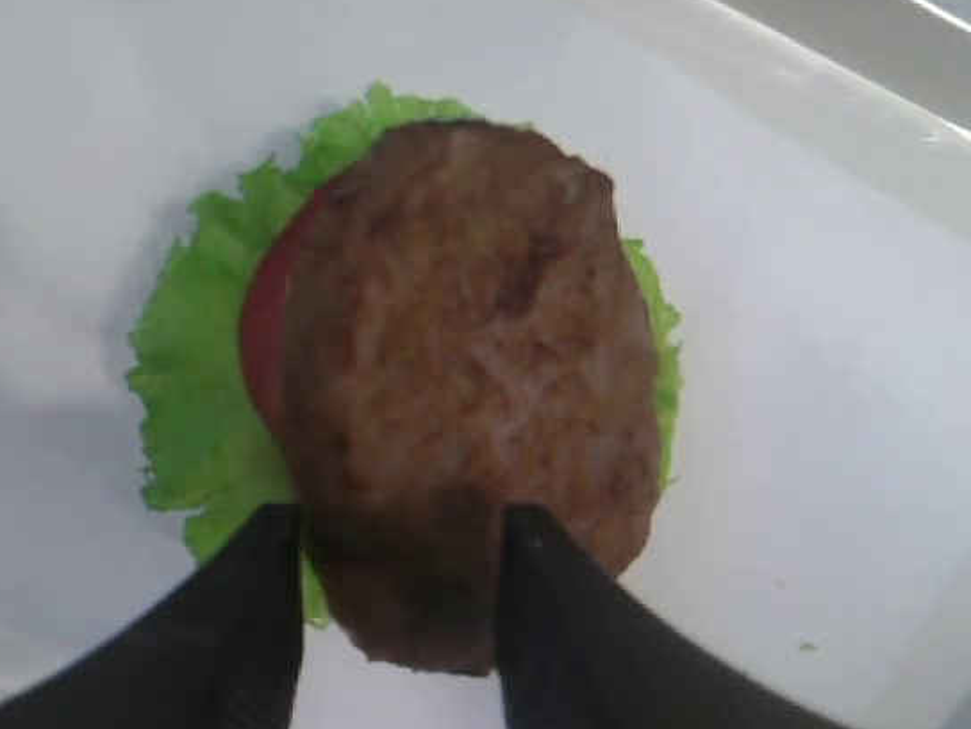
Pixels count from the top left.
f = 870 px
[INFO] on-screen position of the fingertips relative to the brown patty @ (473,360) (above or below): below
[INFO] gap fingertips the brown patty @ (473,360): 3 cm
